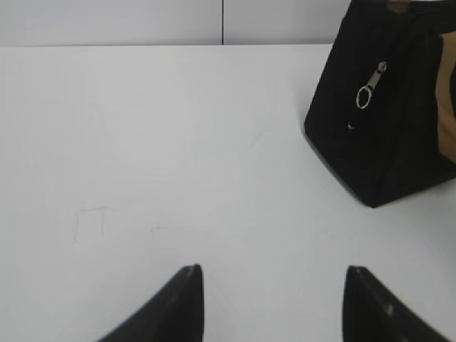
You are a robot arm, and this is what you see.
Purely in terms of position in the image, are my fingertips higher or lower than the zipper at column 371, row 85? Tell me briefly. In the image, the fingertips appear lower than the zipper at column 371, row 85.
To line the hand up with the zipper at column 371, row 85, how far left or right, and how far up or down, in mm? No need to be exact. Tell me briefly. Adjust 91 millimetres right and 29 millimetres up.
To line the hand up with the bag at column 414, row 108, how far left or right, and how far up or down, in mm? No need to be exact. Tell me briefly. Adjust 125 millimetres right and 12 millimetres up.
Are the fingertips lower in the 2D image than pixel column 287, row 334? No.
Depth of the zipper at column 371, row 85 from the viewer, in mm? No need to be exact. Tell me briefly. Close to 377 millimetres.
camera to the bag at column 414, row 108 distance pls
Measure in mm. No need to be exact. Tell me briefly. It's roughly 358 millimetres from the lens.
